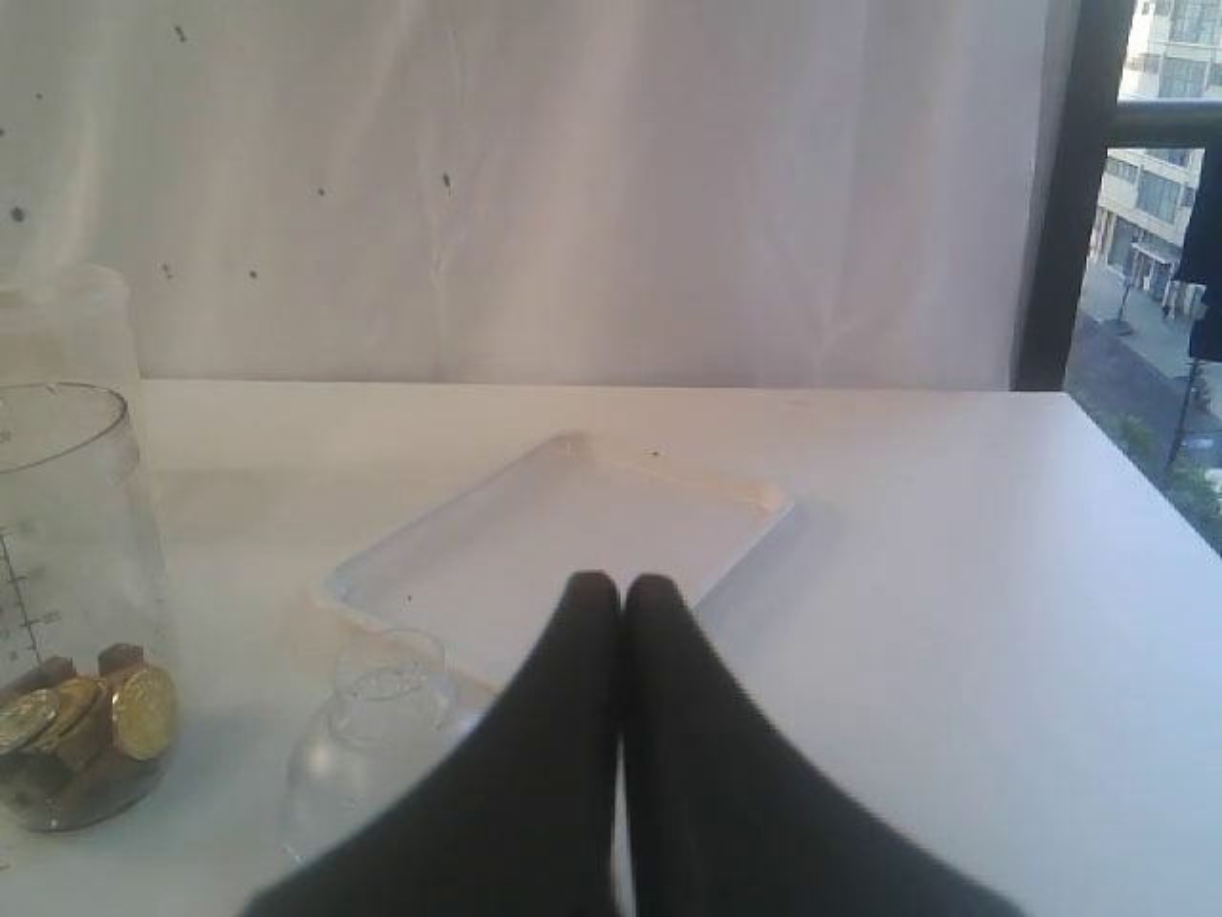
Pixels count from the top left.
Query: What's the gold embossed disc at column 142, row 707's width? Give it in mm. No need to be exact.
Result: 26 mm
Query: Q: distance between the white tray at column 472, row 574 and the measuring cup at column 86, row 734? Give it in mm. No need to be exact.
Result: 203 mm
